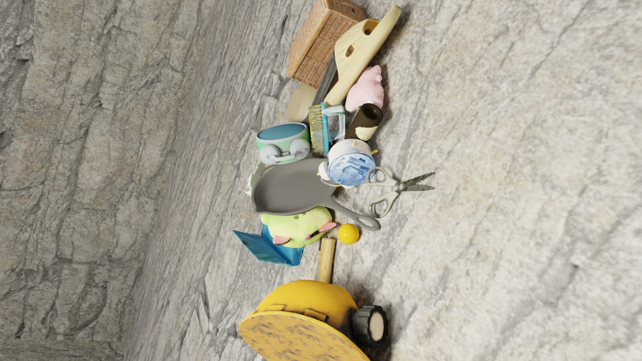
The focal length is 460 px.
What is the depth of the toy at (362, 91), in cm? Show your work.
Opposite edges: (378, 65), (378, 107)
Real span parallel to the image plane ≈ 8.2 cm
Span in the image = 107 - 65 = 42 px
Depth = focal length * real span / span in the image = 460 * 8.2 / 42 = 89.8 cm
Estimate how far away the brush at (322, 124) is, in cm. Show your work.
Opposite edges: (323, 102), (323, 152)
Real span parallel to the image plane ≈ 10.8 cm
Span in the image = 152 - 102 = 50 px
Depth = focal length * real span / span in the image = 460 * 10.8 / 50 = 99.4 cm
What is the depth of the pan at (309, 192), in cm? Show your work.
Opposite edges: (252, 201), (377, 220)
Real span parallel to the image plane ≈ 26.1 cm
Span in the image = sqrt((377 - 252)^2 + (220 - 201)^2) = 126 px
Depth = focal length * real span / span in the image = 460 * 26.1 / 126 = 95.3 cm
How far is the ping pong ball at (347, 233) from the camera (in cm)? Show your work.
Opposite edges: (337, 233), (359, 233)
Real span parallel to the image plane ≈ 4.2 cm
Span in the image = 359 - 337 = 22 px
Depth = focal length * real span / span in the image = 460 * 4.2 / 22 = 87.8 cm
